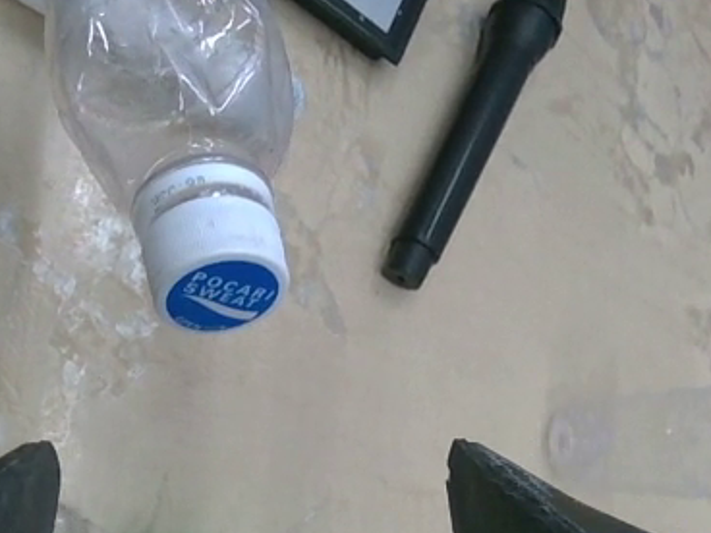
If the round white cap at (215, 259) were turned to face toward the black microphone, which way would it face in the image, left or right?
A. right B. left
A
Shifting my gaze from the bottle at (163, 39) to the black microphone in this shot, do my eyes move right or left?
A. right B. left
A
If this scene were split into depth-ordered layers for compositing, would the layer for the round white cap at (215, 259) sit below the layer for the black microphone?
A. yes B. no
B
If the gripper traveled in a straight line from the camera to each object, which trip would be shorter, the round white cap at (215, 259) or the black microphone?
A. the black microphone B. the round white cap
B
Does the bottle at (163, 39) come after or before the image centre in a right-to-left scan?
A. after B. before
A
